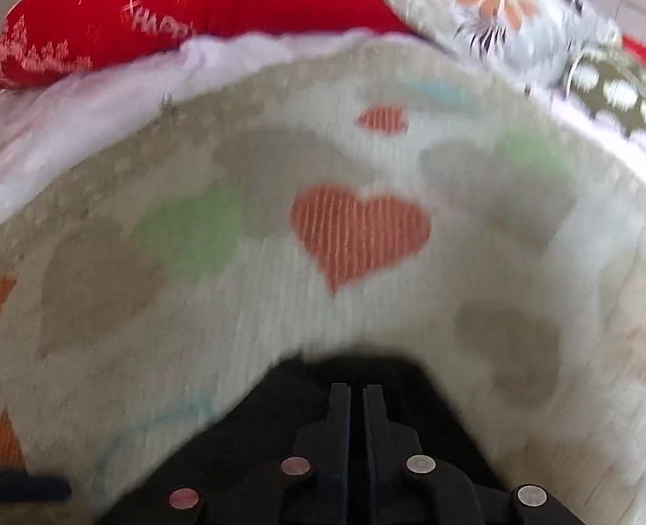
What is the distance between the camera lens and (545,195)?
0.800ft

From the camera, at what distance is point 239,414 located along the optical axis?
0.495 feet

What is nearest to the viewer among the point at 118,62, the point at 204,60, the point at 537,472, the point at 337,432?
the point at 337,432

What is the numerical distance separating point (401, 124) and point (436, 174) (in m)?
0.068

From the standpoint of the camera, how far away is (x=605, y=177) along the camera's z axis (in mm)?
275

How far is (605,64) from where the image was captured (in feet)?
0.953

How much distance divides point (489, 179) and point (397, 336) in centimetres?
15.6

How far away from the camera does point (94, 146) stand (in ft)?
1.091

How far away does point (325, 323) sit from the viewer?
0.190 meters

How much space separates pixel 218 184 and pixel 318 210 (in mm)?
86

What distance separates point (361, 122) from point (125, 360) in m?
0.264

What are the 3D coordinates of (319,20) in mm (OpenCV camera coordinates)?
(-14, -400, 499)

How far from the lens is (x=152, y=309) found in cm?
19.8

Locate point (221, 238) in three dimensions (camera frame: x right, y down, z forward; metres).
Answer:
(-0.067, -0.017, 0.233)

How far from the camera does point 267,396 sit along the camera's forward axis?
0.156 meters

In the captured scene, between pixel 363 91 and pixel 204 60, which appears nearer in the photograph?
pixel 363 91

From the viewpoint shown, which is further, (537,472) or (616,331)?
(616,331)

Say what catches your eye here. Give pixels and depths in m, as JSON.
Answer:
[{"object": "black pants", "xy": [285, 395], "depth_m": 0.154}]
